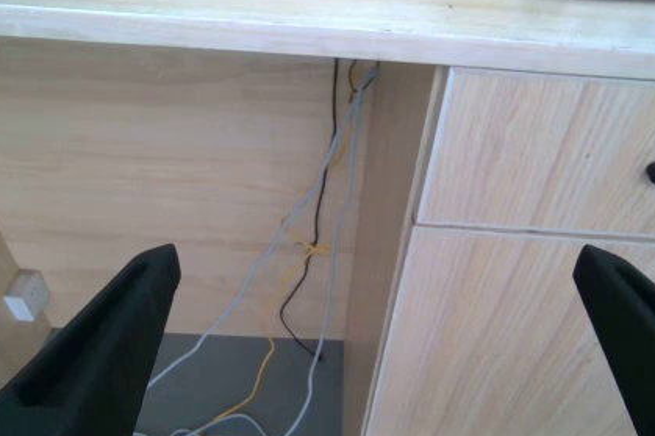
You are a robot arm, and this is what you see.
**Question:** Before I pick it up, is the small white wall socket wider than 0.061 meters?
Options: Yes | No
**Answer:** Yes

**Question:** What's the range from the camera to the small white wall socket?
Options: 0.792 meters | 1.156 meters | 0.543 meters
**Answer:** 1.156 meters

